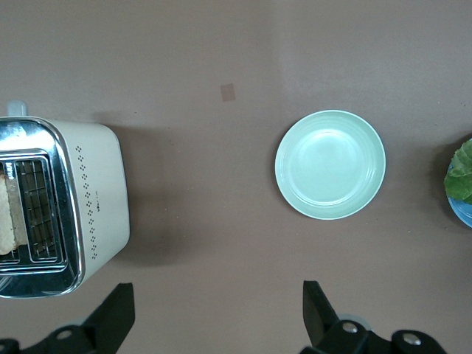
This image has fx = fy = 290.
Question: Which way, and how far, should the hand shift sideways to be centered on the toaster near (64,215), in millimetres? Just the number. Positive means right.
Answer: -220

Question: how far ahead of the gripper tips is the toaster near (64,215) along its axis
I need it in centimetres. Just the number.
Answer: 21.1

